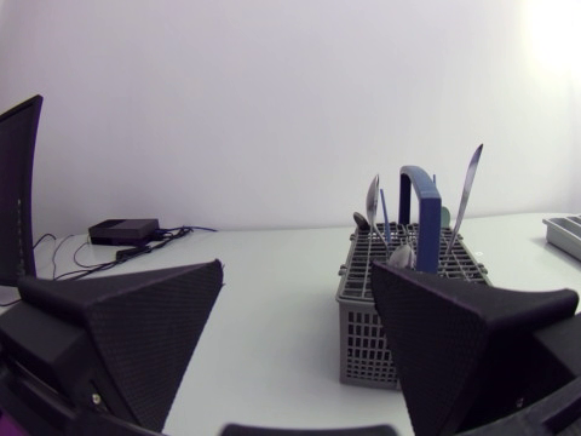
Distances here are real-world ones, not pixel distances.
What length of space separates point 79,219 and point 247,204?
0.787m

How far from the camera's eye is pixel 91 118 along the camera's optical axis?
79.4cm

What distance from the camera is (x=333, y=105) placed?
72.0 cm

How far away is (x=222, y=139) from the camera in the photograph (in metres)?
0.776

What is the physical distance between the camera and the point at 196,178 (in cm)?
81.7

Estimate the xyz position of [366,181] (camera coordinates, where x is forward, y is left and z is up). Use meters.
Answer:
(0.771, -0.220, 0.106)

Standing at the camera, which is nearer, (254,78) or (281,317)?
(281,317)

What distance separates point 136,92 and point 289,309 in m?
0.838

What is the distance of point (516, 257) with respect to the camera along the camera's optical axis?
450 millimetres

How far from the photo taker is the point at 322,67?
27.13 inches

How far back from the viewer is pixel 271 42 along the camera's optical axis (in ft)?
2.231

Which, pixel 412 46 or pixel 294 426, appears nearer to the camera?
pixel 294 426

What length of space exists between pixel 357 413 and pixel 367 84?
0.760 m

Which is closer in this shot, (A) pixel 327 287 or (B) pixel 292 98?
(A) pixel 327 287

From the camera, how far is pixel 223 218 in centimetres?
84.5

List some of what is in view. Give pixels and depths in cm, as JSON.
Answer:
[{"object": "basket", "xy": [364, 340], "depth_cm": 23.2}]

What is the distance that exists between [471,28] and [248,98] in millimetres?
770

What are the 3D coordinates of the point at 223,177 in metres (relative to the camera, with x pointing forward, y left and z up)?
(0.808, 0.204, 0.121)
